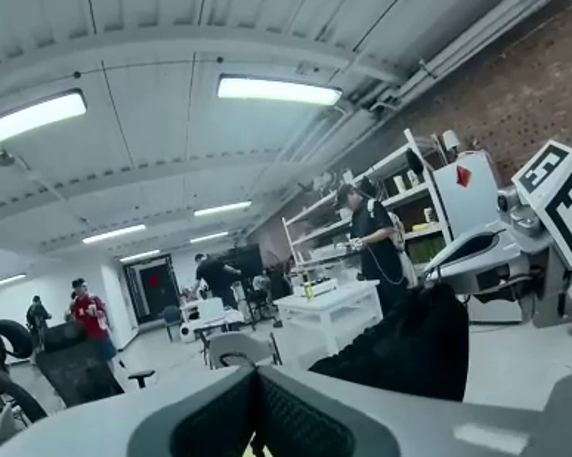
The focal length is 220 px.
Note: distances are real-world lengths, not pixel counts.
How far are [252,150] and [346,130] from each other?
4.618 feet

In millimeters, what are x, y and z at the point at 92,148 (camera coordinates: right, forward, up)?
(-2088, 1890, 966)

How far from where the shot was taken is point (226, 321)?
239.6 centimetres

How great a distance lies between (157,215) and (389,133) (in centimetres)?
427.5

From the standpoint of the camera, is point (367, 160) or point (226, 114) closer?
point (226, 114)

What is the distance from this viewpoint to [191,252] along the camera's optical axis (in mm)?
4659

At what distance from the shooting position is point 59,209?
2.385 meters

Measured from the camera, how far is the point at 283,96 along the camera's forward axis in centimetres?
189.9

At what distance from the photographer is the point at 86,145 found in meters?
1.804

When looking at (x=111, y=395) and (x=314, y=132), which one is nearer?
(x=111, y=395)

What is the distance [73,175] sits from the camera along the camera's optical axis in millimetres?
2059

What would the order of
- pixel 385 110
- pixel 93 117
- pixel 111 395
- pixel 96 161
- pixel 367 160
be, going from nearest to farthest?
pixel 111 395 → pixel 93 117 → pixel 96 161 → pixel 385 110 → pixel 367 160

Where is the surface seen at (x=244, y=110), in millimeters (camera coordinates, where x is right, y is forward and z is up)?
(-441, 2435, 1377)

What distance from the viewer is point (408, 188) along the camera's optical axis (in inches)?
96.19

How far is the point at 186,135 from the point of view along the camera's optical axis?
96.95 inches

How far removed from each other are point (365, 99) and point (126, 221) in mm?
4623

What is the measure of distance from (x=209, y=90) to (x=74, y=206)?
9.087 ft

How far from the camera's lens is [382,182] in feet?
10.487

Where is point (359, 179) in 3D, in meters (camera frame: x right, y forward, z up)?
(0.925, 2.788, 0.614)

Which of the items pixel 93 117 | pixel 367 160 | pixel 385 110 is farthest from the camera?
pixel 367 160

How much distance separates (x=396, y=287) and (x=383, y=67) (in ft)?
7.535

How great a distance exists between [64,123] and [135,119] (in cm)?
70.1

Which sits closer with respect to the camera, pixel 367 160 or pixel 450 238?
pixel 450 238
